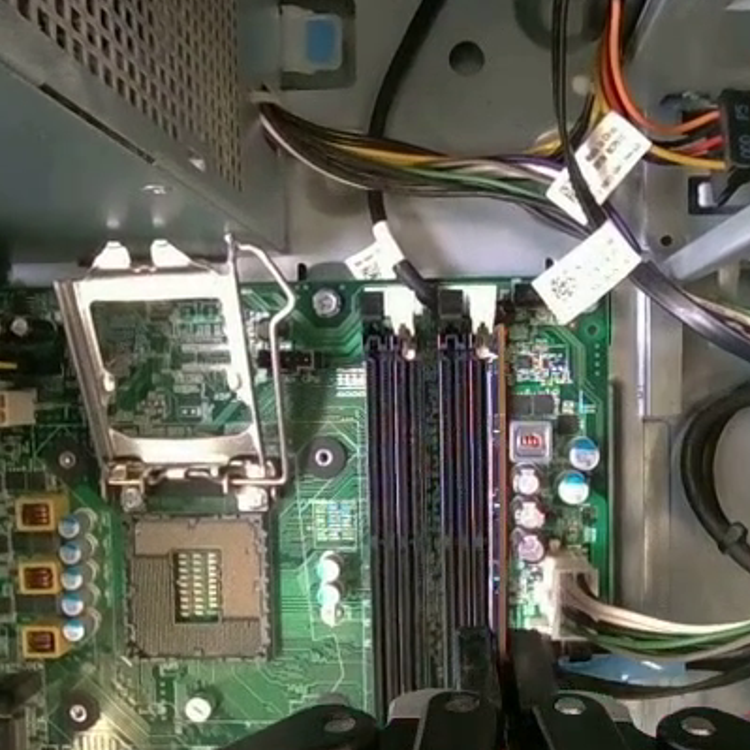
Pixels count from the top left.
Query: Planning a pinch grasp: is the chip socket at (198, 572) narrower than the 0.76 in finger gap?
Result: no
